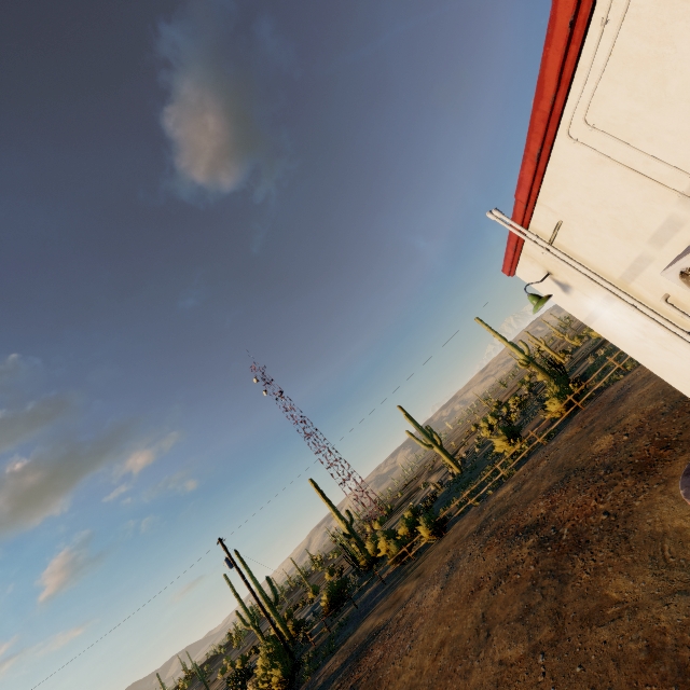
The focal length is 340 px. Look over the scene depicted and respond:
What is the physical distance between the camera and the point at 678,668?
3.97 metres

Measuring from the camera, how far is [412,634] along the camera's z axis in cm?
1096

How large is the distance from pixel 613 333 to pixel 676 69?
4.95 metres

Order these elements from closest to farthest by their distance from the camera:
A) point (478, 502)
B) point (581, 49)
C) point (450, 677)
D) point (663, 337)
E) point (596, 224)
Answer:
point (581, 49), point (596, 224), point (663, 337), point (450, 677), point (478, 502)

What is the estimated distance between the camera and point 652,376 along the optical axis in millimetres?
12461

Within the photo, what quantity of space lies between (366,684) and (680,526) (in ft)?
34.3

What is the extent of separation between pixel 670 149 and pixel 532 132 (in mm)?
1200

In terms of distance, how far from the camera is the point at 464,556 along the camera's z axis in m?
13.0

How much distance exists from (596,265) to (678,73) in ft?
9.56

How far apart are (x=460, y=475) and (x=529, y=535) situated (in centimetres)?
2567

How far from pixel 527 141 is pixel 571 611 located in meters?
7.55

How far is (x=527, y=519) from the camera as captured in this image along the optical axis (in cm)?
1087

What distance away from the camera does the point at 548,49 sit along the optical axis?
8.73 feet

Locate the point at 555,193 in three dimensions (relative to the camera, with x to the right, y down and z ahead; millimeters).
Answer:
(2534, -1821, 4148)

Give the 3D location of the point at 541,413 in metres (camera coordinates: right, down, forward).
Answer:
(13.92, 4.84, 24.41)

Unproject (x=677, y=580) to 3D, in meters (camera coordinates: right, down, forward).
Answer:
(4.76, 3.37, 4.94)

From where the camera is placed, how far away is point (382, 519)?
7581 cm

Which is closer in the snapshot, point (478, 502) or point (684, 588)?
point (684, 588)

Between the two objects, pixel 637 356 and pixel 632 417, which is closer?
pixel 637 356

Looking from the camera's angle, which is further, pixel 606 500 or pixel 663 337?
pixel 606 500

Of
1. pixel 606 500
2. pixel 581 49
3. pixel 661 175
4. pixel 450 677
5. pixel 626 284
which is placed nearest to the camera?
pixel 581 49

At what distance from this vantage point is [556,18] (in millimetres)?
2436

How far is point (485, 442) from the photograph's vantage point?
44594mm
